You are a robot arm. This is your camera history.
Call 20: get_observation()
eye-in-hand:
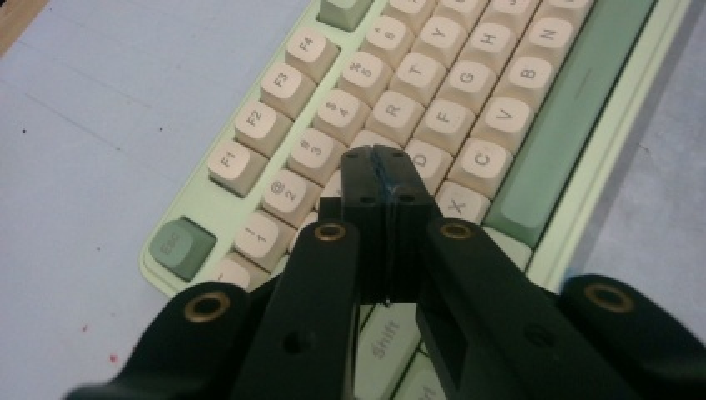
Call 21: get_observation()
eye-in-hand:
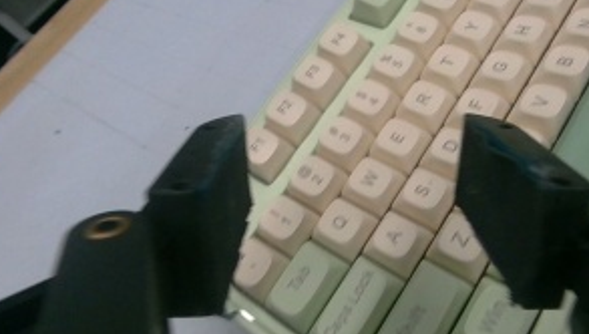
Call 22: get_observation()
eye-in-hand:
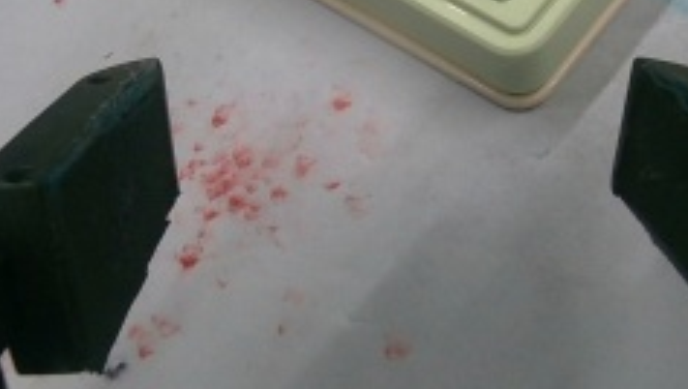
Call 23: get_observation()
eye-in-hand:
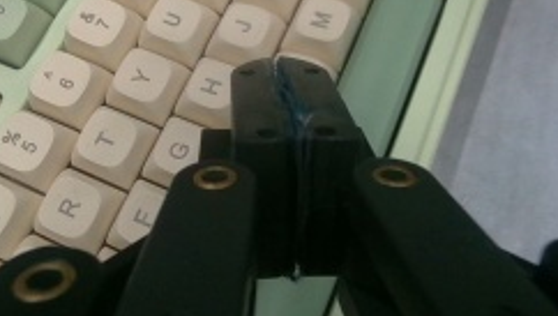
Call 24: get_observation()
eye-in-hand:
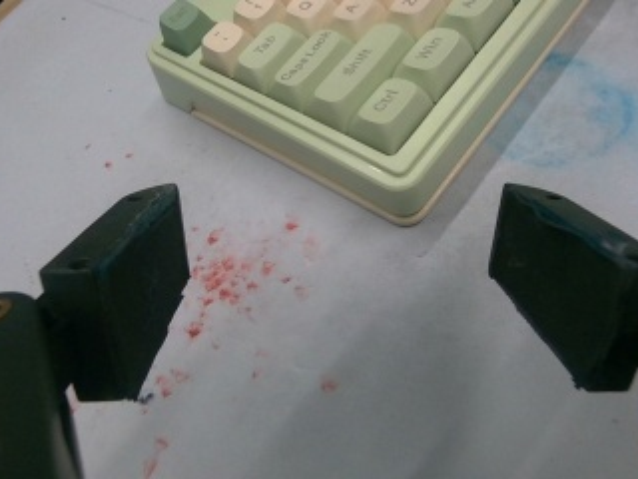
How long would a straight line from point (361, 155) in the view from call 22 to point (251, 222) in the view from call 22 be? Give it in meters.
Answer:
Roughly 0.029 metres.
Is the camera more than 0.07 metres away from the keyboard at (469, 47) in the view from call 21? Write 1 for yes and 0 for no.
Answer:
1
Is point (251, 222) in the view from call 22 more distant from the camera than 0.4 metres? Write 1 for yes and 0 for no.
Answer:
0
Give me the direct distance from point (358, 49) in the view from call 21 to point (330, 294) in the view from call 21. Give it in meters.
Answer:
Roughly 0.101 metres.
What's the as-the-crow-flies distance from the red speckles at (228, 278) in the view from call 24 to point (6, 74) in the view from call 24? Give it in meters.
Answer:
Close to 0.255 metres.
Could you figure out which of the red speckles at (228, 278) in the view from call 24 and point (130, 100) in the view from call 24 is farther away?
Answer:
Looks like point (130, 100) in the view from call 24.
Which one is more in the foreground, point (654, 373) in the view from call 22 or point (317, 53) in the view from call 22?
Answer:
Closer: point (654, 373) in the view from call 22
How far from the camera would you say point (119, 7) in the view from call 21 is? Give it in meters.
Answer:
Looks like 0.351 metres.
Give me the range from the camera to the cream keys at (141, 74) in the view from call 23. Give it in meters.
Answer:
It's 0.130 metres away.
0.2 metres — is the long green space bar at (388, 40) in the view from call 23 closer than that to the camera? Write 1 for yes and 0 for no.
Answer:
1
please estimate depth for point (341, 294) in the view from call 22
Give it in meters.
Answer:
Looks like 0.132 metres.
